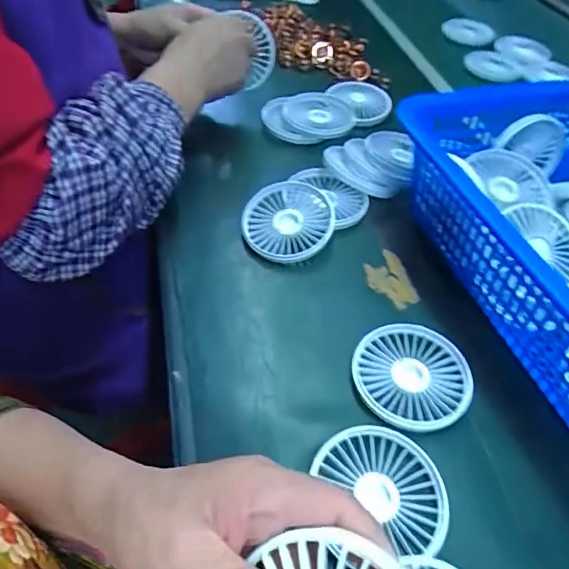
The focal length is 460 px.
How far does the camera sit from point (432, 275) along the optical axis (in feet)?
1.572

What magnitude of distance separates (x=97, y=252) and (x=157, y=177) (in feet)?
0.271

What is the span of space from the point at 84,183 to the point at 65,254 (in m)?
0.058

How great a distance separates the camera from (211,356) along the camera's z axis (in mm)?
380

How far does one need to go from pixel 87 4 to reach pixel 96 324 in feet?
1.039

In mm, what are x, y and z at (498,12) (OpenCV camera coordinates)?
(543, -690, 1168)

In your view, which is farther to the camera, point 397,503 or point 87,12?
point 87,12

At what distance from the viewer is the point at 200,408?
35.4 cm

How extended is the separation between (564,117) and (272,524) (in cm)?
52.3

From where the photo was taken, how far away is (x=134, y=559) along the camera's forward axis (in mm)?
182

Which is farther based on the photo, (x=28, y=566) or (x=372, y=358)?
(x=372, y=358)

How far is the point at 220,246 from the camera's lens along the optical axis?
1.480 ft

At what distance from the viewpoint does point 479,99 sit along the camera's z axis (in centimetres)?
46.3

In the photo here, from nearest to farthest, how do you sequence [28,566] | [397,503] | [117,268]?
[28,566] → [397,503] → [117,268]

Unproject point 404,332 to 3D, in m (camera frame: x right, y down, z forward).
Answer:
(0.101, 0.040, 0.387)

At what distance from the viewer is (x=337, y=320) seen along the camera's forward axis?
39.8 cm

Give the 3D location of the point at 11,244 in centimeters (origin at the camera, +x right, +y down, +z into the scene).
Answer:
(-20.3, -2.9, 34.2)

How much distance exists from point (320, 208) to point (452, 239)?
5.14 inches

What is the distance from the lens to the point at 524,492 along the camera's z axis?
315 millimetres

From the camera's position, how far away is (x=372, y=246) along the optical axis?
47.2 cm

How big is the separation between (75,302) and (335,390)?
12.17 inches

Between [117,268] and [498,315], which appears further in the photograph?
[117,268]

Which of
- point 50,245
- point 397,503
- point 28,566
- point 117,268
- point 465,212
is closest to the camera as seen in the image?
point 28,566
